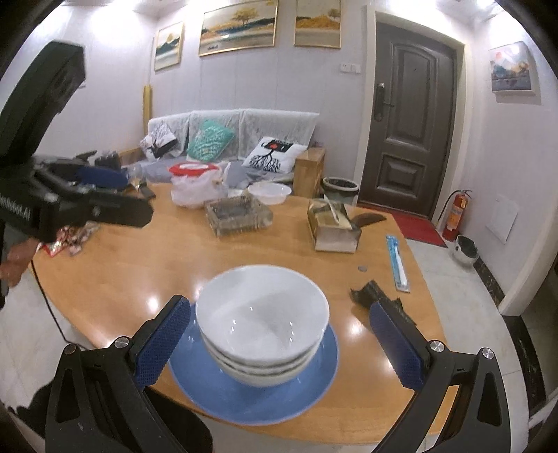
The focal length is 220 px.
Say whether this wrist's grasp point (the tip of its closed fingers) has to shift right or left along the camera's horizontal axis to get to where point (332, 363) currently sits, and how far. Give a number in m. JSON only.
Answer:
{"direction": "right", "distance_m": 0.065}

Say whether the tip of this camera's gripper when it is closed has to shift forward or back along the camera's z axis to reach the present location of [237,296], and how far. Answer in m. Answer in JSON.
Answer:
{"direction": "forward", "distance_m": 0.105}

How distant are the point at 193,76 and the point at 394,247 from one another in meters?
2.333

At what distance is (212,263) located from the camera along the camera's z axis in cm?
42.3

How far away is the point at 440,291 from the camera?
40.83 inches

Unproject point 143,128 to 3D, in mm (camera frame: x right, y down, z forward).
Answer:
(-1587, -1279, 1934)

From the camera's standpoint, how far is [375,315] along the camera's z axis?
98mm

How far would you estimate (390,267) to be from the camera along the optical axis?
443mm

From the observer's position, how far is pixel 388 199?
199.3 centimetres

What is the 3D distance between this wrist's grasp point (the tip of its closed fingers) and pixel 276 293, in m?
0.118

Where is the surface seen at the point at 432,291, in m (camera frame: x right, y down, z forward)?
(0.951, 0.335, 1.043)

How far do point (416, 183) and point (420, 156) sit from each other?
0.289m

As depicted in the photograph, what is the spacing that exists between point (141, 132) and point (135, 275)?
2.419 m

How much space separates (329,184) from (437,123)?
138.2 centimetres

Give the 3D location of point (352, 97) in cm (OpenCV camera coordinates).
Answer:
(62.3, -116.8, 144.8)

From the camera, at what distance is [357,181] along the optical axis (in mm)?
1800

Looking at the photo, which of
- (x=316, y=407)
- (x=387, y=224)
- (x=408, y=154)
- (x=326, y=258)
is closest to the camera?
(x=316, y=407)

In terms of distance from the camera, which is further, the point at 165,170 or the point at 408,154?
the point at 408,154

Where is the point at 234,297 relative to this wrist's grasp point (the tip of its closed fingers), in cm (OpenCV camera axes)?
(-4.9, 3.1, 10.2)

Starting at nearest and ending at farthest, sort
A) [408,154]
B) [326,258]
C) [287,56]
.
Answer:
[326,258], [287,56], [408,154]

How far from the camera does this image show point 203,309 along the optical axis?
7.21 inches

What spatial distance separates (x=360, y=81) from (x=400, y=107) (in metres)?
0.494

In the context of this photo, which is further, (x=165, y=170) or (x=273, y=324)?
(x=165, y=170)

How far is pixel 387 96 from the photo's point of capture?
1485 millimetres

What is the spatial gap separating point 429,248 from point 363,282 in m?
1.511

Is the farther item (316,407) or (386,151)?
(386,151)

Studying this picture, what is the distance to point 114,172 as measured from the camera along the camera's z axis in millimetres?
169
